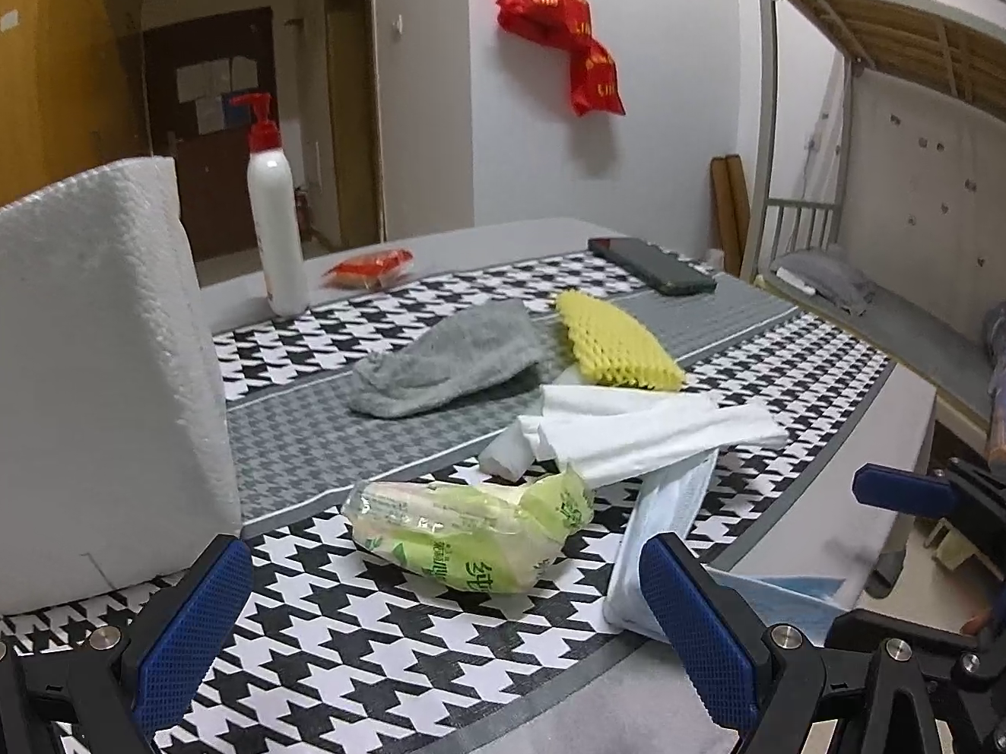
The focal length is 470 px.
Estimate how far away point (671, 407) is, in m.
0.232
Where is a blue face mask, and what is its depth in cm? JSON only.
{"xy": [671, 494], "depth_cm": 17.3}
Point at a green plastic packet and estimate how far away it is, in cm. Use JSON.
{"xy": [480, 538], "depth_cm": 15.5}
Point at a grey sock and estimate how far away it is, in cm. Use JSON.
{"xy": [480, 346], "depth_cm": 29.9}
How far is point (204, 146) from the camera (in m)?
2.904
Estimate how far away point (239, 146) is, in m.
3.049
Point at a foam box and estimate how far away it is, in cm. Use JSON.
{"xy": [92, 473], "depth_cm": 13.3}
